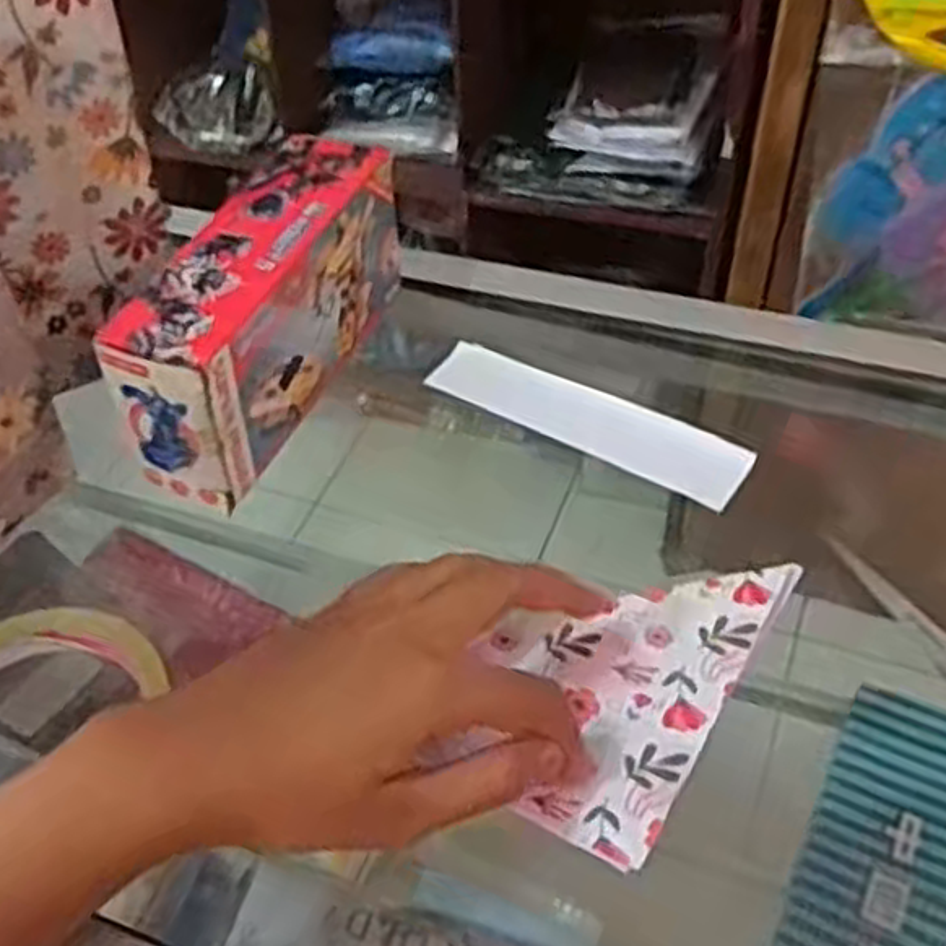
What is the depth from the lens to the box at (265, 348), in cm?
47.0
